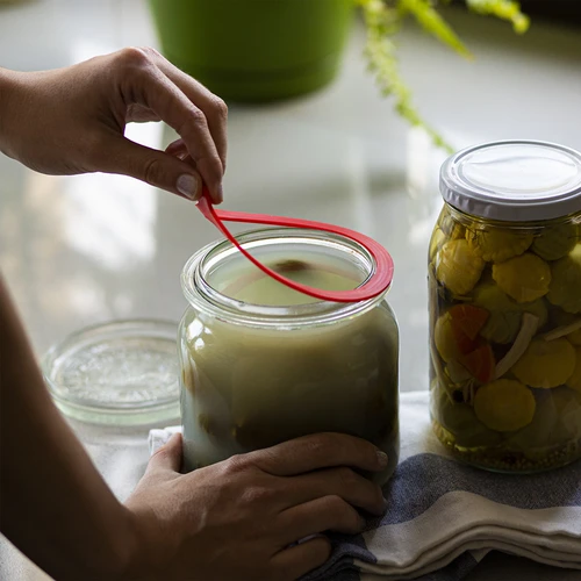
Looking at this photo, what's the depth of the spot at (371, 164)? 127.6cm.
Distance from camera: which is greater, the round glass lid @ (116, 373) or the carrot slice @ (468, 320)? The round glass lid.
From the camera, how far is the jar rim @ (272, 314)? 78.1cm.
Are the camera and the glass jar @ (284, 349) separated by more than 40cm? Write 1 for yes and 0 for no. 1
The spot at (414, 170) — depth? 126.4cm.
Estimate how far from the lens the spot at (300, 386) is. 78.7cm.
